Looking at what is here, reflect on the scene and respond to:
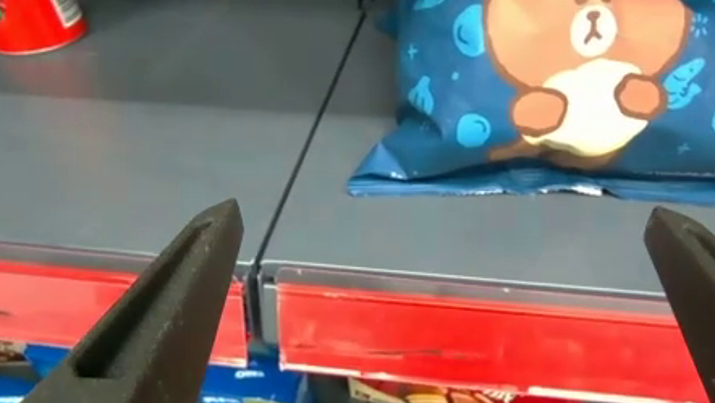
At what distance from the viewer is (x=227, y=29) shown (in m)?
0.425

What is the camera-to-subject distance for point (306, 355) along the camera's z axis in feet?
0.789

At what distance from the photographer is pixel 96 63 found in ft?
1.301

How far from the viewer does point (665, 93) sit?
0.715ft

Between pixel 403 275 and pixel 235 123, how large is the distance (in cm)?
15.8

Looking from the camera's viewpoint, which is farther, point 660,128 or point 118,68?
point 118,68

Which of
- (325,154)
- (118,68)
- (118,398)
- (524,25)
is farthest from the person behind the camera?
(118,68)

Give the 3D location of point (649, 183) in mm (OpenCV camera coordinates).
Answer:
(144, -9, 248)

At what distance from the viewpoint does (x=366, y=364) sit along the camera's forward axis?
9.31 inches

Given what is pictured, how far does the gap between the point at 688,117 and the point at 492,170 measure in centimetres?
8.9

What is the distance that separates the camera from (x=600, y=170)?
0.797ft

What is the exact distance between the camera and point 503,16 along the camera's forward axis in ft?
0.729

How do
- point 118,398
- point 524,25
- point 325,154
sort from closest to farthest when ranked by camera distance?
point 118,398
point 524,25
point 325,154

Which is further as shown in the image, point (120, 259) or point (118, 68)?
point (118, 68)

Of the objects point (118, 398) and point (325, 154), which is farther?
point (325, 154)

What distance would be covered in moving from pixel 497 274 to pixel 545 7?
0.370ft

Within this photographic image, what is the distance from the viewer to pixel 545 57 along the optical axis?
0.220 metres

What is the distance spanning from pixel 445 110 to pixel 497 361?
0.114 meters

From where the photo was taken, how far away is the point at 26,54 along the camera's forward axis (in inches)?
16.45

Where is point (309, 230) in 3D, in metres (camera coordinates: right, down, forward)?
(-0.021, 0.014, 0.254)

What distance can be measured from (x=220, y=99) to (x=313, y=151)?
3.38 inches

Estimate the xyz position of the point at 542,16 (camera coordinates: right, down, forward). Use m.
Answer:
(0.077, -0.076, 0.217)

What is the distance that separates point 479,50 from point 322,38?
8.08 inches
